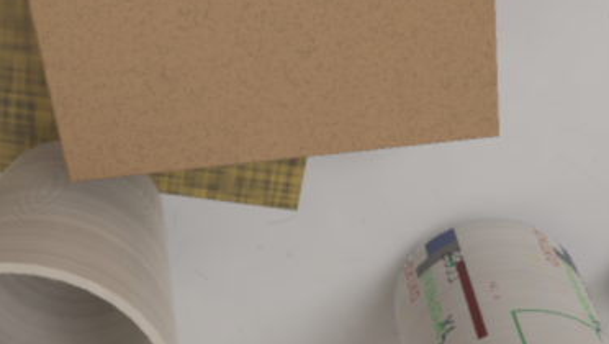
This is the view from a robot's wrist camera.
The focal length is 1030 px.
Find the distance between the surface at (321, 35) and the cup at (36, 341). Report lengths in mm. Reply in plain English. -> I get 153 millimeters.
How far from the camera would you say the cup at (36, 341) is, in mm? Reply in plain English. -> 349 millimeters, roughly.
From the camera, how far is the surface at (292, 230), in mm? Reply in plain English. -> 372 millimeters from the camera.
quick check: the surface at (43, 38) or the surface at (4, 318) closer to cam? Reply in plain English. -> The surface at (43, 38).
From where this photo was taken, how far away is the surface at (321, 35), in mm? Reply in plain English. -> Roughly 275 millimeters.
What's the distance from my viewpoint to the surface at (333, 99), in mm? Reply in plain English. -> Depth: 284 millimeters.
